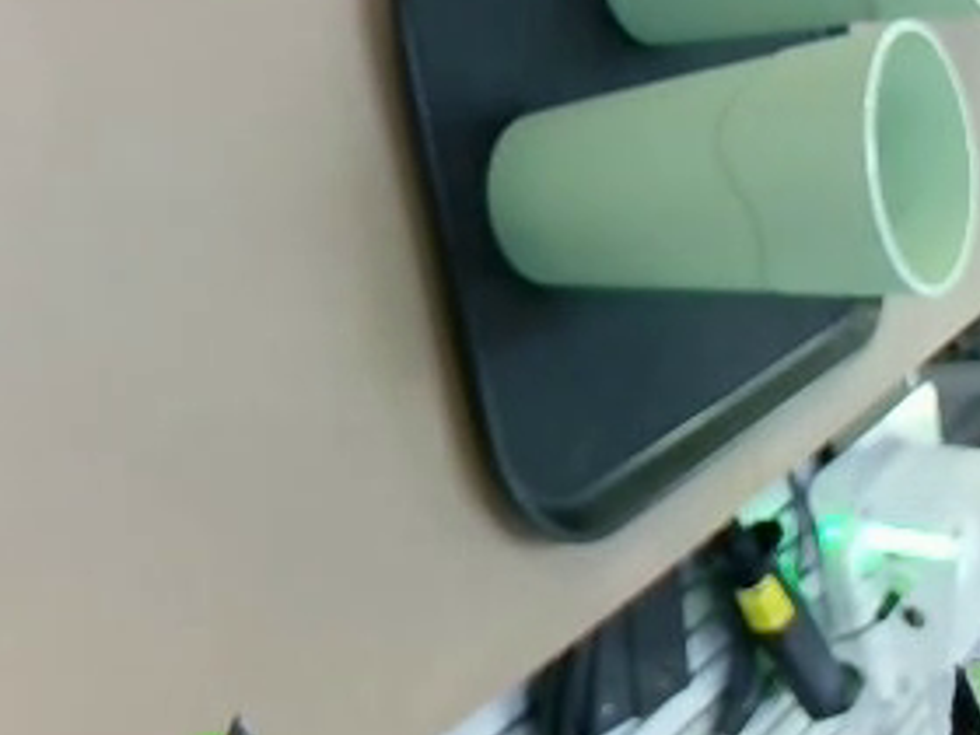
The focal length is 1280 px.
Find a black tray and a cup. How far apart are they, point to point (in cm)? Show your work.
Black tray: at (603, 393), depth ≈ 51.3 cm
Cup: at (813, 173), depth ≈ 36.7 cm
Offset across the image ≈ 9.8 cm
Depth offset = 51.3 - 36.7 = 14.6 cm
Total distance = sqrt(offset across the image^2 + depth offset^2) = sqrt(9.8^2 + 14.6^2) = 17.6 cm
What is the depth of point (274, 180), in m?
0.394
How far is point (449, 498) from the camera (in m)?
0.443
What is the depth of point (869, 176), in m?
0.356
